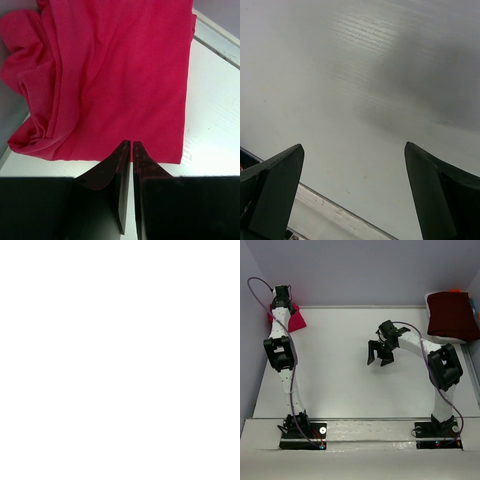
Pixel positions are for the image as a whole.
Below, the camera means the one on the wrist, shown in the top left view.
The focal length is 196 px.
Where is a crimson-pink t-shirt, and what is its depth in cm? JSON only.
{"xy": [117, 75], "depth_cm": 22.0}
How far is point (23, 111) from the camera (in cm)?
24.9
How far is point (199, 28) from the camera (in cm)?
25.1
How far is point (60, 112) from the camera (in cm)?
17.4
